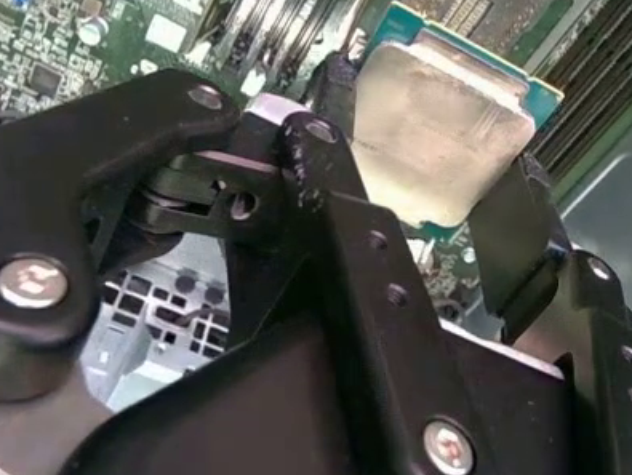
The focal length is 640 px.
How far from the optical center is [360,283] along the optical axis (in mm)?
78

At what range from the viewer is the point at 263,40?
0.243 meters

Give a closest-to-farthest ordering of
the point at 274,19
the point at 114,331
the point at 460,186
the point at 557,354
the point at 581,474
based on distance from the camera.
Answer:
1. the point at 581,474
2. the point at 557,354
3. the point at 460,186
4. the point at 274,19
5. the point at 114,331

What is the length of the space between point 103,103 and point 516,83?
87 mm

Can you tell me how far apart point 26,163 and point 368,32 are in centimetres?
18.4

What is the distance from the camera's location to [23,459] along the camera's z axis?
60mm

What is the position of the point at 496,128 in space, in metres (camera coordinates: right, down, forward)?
(0.041, -0.024, 0.139)

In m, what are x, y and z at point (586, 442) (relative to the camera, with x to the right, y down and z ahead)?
(0.033, 0.025, 0.077)

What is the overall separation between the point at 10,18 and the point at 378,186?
181 mm

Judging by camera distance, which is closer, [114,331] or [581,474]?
[581,474]

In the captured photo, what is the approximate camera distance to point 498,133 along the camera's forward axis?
139mm

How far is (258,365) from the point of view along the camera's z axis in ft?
0.234

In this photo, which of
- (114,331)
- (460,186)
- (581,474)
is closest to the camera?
(581,474)

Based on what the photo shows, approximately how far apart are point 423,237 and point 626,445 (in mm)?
95

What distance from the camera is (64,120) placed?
0.086 m

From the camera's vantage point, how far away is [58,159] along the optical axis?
80 millimetres

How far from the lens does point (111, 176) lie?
0.083m

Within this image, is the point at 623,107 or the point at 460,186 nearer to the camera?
the point at 460,186

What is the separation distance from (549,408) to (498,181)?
75 millimetres

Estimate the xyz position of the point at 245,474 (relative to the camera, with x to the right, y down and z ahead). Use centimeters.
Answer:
(-0.6, 2.1, 6.1)

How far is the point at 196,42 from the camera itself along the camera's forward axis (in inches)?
8.64

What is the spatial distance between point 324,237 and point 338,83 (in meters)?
0.058

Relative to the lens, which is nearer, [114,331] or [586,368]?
[586,368]
